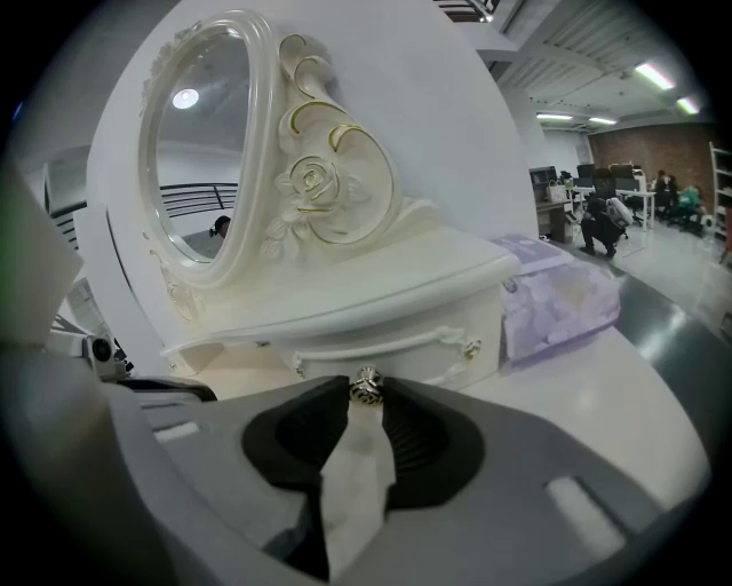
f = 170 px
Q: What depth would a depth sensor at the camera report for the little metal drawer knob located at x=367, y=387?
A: about 10.1 cm
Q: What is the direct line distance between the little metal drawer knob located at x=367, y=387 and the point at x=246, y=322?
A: about 12.3 cm
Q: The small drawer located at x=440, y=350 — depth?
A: about 10.2 cm
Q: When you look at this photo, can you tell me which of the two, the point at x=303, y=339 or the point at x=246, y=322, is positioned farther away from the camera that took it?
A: the point at x=246, y=322
